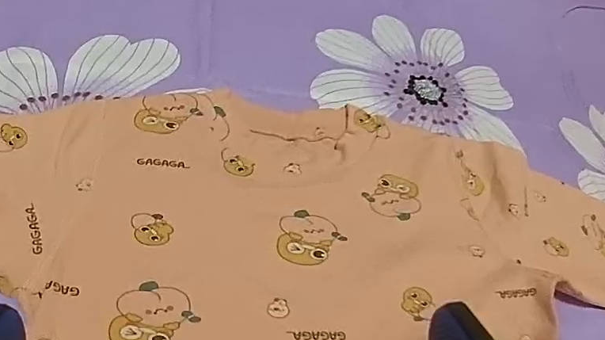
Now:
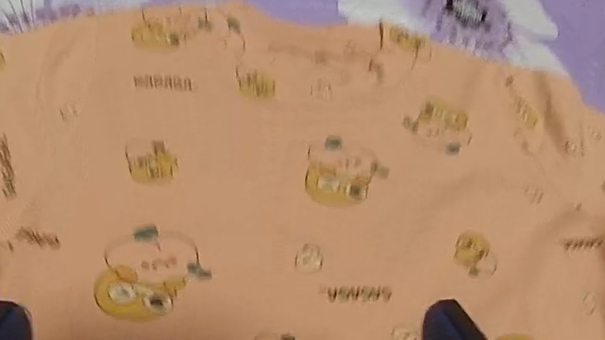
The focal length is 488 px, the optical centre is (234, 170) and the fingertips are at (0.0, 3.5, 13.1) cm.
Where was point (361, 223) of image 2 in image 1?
[322, 279]
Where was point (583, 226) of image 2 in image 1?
[519, 278]
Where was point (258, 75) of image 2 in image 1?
[240, 157]
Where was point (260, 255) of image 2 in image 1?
[240, 304]
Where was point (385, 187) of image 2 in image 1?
[344, 249]
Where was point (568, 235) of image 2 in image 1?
[504, 287]
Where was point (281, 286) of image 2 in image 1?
[256, 329]
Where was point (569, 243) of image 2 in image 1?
[505, 293]
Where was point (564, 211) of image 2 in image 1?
[503, 266]
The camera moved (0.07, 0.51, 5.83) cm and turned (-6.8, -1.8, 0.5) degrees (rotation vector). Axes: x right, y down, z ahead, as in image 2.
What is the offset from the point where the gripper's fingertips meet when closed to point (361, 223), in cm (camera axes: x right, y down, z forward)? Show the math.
Match in image 1: (322, 279)
Lens distortion: small
With the camera's turn undone = (322, 279) rotated by (6.8, 1.8, -0.5) degrees = (337, 219)
Parallax in x = 337 - 361 = -24 px
Pixels from centre = 337 - 234 = 103 px
Depth = (focal length * move right - pixels from centre * move ahead) / parallax = (488 * 0.07 - 103 * 5.83) / (-24) = (34.16 - 600.49) / (-24) = -566.33 / (-24) = 23.6 cm
Right of the camera ~ 6.3 cm
Down from the camera ~ 2.6 cm
Offset = (right, down, depth) - fingertips = (6.3, 2.6, 23.6) - (0.0, 3.5, 13.1) = (6.3, -0.9, 10.5) cm
Between the fingers? no
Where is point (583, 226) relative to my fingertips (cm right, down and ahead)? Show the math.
Match in image 1: (519, 278)
Lens distortion: too large to triangulate
Depth ~ 24.3 cm
Right of the camera ~ 21.5 cm
Down from the camera ~ 3.5 cm
Offset = (right, down, depth) - fingertips = (21.5, 3.5, 24.3) - (0.0, 3.5, 13.1) = (21.5, 0.0, 11.2) cm
Between the fingers? no
